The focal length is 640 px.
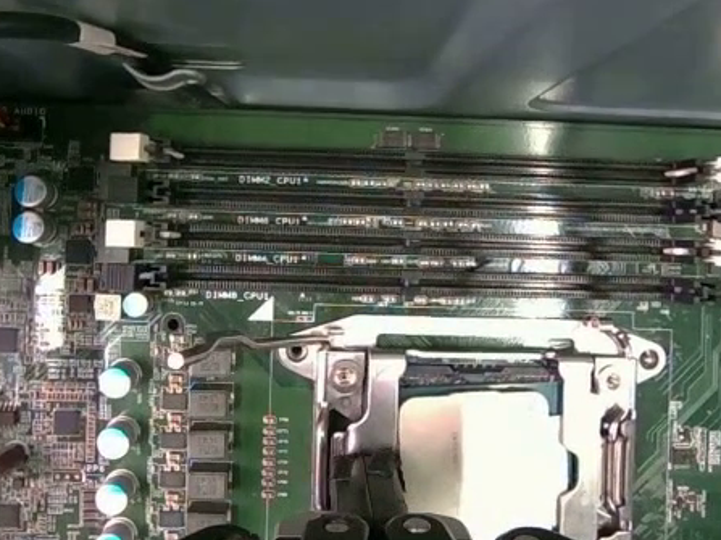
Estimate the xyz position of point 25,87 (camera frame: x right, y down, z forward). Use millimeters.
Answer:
(-80, -44, 146)

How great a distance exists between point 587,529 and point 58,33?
6.61 inches

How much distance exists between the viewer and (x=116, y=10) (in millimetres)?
108

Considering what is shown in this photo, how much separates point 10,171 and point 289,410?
0.095 meters

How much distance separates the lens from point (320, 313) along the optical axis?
6.61 inches

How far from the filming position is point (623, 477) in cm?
17.2

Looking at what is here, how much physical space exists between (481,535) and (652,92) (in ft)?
0.380

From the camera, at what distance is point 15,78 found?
0.450 ft

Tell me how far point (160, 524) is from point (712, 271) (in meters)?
0.155

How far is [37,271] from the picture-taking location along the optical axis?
0.160 m

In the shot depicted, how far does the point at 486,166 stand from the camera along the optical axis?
0.555ft

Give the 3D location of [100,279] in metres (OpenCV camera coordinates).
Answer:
(-0.067, 0.003, 0.162)

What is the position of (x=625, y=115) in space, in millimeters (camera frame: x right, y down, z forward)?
(69, -41, 169)

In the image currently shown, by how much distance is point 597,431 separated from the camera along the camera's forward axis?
6.70 inches

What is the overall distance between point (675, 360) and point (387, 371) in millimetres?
79

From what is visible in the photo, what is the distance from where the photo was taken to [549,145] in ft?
0.561

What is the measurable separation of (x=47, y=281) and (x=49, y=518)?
0.061 meters

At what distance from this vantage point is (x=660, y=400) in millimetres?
179
